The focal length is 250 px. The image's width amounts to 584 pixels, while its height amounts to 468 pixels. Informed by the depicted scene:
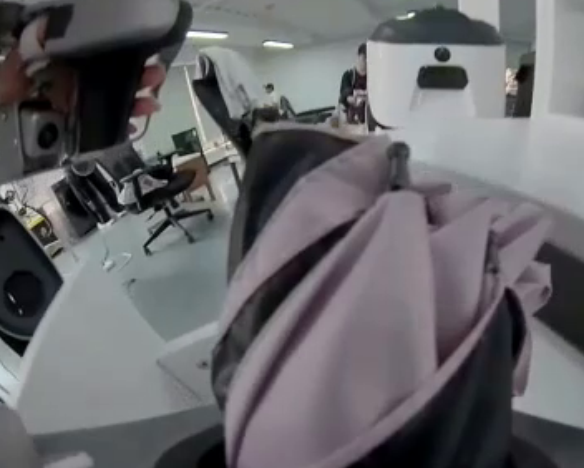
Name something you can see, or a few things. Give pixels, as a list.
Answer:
- umbrella [369,302]

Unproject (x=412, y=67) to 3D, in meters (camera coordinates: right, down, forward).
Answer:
(0.383, -0.603, 0.757)

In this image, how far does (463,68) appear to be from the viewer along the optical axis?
67.8 centimetres

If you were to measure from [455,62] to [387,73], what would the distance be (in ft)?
0.797

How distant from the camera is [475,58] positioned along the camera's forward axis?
2.115 ft

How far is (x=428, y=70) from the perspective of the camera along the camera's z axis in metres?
0.736

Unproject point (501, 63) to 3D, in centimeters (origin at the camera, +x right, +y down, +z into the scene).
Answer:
(70.1, -66.2, 64.4)

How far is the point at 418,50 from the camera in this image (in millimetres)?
717

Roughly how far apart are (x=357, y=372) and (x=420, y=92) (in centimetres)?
100.9

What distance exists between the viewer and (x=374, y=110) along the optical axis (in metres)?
0.945

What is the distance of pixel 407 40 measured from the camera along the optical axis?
72.0 cm

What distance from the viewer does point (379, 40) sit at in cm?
79.0

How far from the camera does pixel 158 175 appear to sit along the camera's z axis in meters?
2.265
